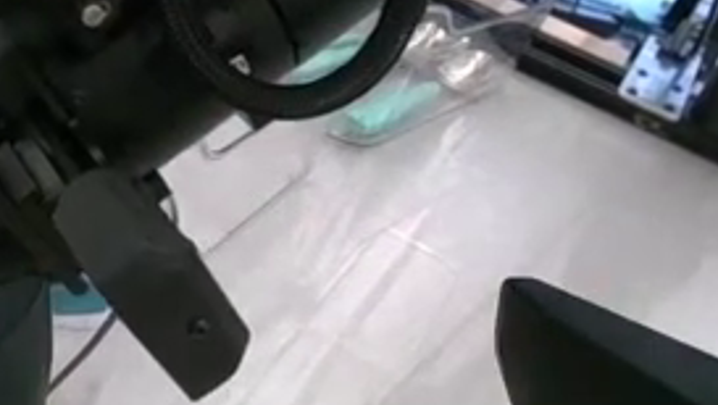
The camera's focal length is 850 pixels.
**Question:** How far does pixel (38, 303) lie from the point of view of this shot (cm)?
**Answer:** roughly 9.3 cm

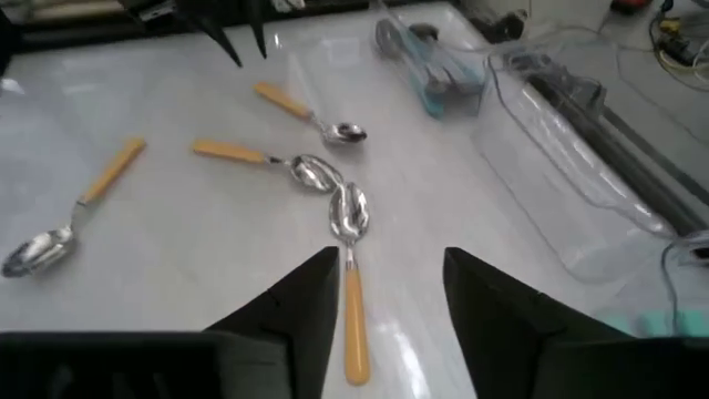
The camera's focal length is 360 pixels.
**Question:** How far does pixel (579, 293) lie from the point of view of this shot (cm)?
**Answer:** roughly 34.7 cm

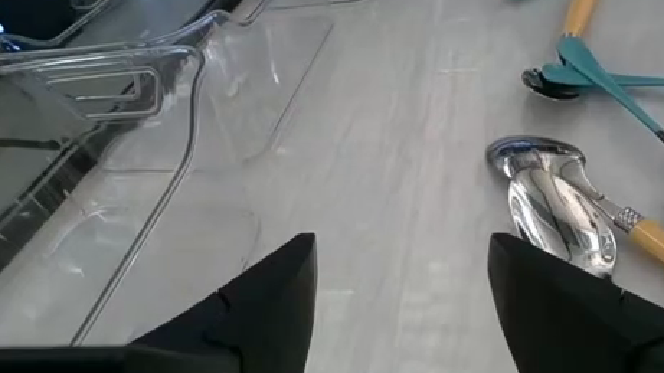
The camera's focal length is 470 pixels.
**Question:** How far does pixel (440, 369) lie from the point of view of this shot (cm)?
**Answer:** roughly 19.4 cm

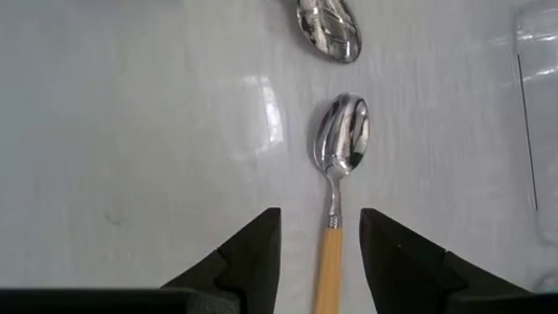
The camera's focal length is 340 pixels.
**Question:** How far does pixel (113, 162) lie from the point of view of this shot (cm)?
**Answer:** roughly 21.4 cm

